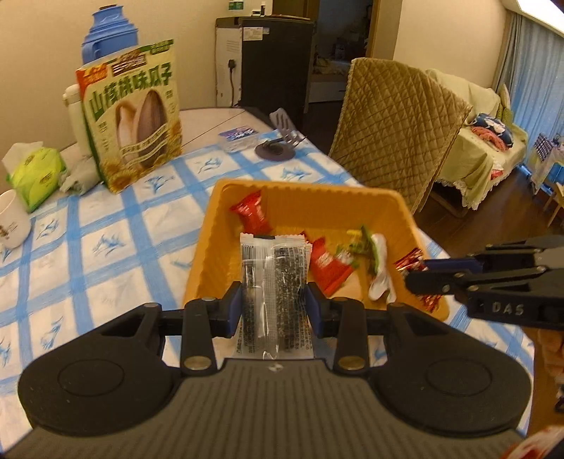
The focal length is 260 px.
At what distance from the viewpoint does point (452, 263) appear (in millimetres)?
177

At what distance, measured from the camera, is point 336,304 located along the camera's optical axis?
10.1cm

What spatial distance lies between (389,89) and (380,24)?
131.9 centimetres

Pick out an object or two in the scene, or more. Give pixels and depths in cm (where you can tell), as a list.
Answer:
- quilt-covered chair [394, 131]: 76.2 cm
- orange tray [310, 188]: 36.5 cm
- green tissue pack [36, 177]
- small grey stand [279, 145]
- large sunflower-seed box [132, 119]: 38.9 cm
- table [106, 248]: 34.0 cm

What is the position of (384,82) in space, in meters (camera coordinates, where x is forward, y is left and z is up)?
(0.721, -0.358, 0.459)

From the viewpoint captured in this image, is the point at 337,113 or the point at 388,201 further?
the point at 337,113

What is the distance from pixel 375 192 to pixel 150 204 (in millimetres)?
365

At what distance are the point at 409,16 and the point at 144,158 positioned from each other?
1.98 meters

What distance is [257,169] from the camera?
1.665 feet

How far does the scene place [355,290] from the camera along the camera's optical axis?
32.1cm

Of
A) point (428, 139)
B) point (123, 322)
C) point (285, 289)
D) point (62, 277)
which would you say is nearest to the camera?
point (123, 322)

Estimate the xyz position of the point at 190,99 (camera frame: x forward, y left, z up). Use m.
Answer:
(1.084, 0.392, 0.572)

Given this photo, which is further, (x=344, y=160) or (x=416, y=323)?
(x=344, y=160)

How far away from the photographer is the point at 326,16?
2.94 metres

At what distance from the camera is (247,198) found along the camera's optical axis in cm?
35.1

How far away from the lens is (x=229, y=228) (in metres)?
0.35

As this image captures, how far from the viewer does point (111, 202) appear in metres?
0.41

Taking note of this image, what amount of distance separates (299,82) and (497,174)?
1.70 m
